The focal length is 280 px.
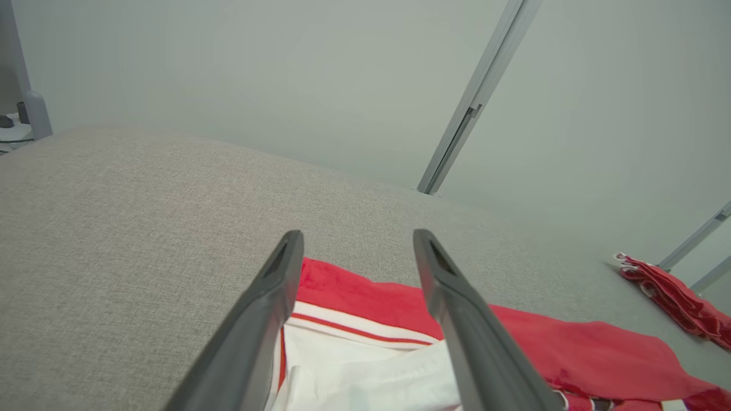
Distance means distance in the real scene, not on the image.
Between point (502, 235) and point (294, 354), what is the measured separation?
36.8cm

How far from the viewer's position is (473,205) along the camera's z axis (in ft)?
2.836

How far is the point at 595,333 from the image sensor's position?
280 mm

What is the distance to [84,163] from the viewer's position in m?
0.287

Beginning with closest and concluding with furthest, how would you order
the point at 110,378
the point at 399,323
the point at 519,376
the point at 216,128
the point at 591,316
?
the point at 519,376
the point at 110,378
the point at 399,323
the point at 591,316
the point at 216,128

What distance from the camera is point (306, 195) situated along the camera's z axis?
0.355m

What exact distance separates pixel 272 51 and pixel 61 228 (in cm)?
53.6

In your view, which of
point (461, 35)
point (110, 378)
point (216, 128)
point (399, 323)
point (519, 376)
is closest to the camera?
point (519, 376)

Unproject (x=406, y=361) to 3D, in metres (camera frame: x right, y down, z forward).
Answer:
(0.029, 0.102, 0.198)

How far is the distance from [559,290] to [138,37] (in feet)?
2.924

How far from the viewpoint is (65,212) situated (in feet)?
0.743

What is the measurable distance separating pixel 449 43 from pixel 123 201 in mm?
656

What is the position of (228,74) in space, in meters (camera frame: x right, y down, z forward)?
(-0.306, -0.321, 0.618)

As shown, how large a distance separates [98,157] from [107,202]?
0.100 m

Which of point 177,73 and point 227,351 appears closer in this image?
point 227,351

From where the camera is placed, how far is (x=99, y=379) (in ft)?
0.483

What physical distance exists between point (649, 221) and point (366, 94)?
3.425 ft

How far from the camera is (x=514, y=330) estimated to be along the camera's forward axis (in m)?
0.259

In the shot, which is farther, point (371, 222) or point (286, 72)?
point (286, 72)

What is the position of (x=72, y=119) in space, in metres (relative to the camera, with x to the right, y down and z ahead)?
(-0.719, -0.241, 0.649)

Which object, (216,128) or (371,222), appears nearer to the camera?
(371,222)

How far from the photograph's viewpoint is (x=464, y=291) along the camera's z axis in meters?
0.076

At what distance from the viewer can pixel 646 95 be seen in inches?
26.97
